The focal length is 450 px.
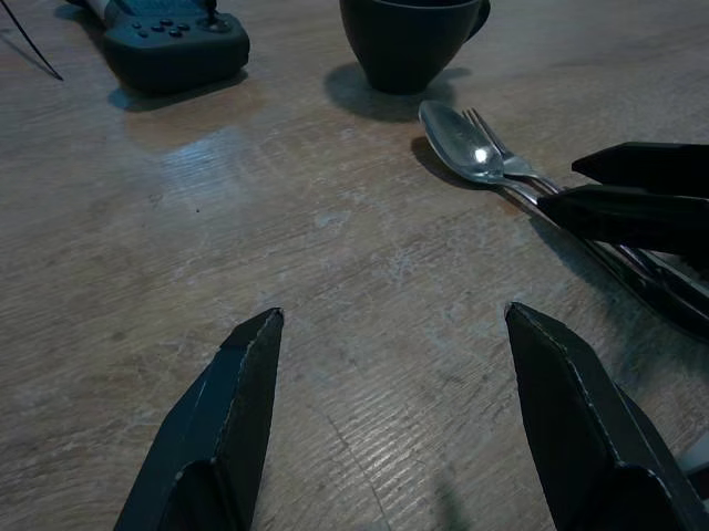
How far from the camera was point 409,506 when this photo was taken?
0.474 ft

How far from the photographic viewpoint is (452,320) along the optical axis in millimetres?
195

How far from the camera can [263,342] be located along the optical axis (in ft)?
0.315

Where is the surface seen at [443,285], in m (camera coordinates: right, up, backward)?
(0.037, -0.011, -0.207)

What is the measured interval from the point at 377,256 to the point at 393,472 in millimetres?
98

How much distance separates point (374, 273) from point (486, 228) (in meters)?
0.069

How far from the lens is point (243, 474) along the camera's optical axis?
7.6cm

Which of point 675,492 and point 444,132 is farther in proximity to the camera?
point 444,132

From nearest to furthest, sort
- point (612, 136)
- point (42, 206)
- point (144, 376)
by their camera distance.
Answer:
point (144, 376), point (42, 206), point (612, 136)

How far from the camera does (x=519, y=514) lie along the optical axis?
5.71 inches

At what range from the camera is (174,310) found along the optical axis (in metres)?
0.185

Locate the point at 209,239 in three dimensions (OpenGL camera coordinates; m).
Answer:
(-0.071, 0.010, -0.212)

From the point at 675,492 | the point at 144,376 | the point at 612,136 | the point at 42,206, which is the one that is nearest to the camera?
the point at 675,492

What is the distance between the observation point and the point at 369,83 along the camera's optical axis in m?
0.326

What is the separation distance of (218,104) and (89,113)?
0.251 ft

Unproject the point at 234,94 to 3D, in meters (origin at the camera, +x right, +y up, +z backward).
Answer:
(-0.085, 0.111, -0.302)

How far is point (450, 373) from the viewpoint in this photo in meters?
0.177

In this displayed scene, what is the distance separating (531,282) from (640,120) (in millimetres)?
200

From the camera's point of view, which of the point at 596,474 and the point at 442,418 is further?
the point at 442,418

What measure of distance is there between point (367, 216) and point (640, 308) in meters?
0.136

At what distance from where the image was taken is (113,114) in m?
0.275

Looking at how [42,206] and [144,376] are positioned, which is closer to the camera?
[144,376]

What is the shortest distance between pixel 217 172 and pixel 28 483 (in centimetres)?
16.1
